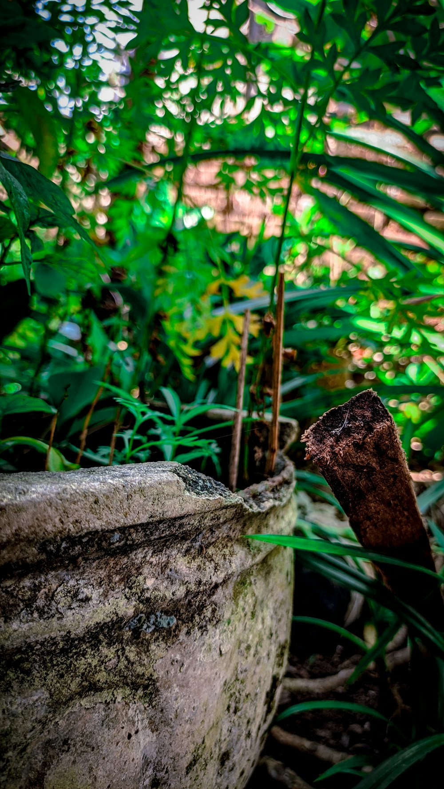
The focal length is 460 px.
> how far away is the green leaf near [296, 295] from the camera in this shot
approx. 53.4 cm
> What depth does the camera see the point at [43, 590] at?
approx. 22.8 cm
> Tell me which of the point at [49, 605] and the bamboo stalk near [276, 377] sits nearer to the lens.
the point at [49, 605]
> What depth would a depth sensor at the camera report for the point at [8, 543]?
approx. 21.2 cm
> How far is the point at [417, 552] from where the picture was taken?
approx. 32.4 cm
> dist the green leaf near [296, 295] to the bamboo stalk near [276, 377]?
approx. 21.7 cm
